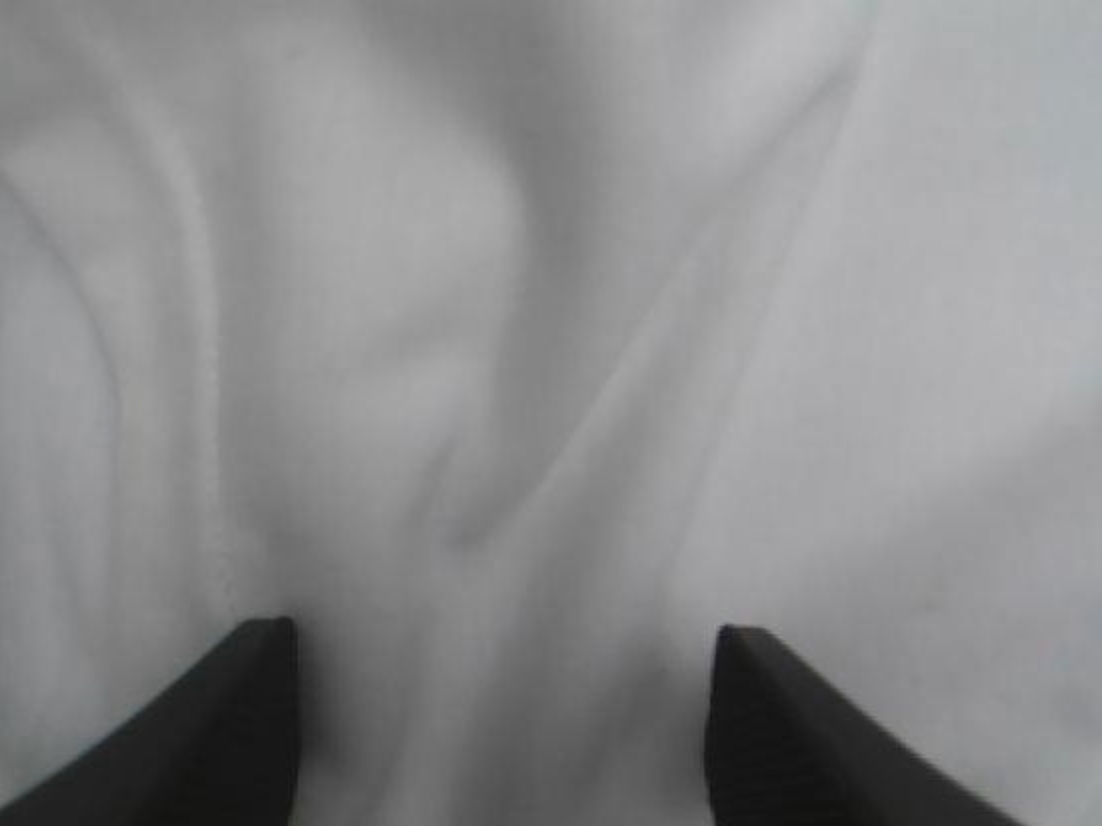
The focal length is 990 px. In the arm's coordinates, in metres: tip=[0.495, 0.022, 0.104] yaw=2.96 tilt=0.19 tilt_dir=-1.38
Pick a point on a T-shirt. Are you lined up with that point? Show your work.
T-shirt: pixel (497, 301)
Going straight down, the gripper lands at: (504, 683)
Error right in the picture ~ -0.002 m
Error up in the picture ~ 0.048 m
Picture right, in the arm's axes = (cos(yaw), sin(yaw)) = (cos(2.96), sin(2.96)) = (-0.984, 0.181)
Picture up, in the arm's axes = (-sin(yaw), cos(yaw)) = (-0.181, -0.984)
Move = error right * picture right + error up * picture up = -0.002 * (-0.984, 0.181) + 0.048 * (-0.181, -0.984) = (-0.007, -0.048) m
New position = tip + move = (0.495, 0.022) + (-0.007, -0.048) = (0.488, -0.026) m
Length of the move = sqrt((-0.007)**2 + (-0.048)**2) = 0.049 m
Lined up (within 0.02 m)? 0.049 >= 0.02, so no
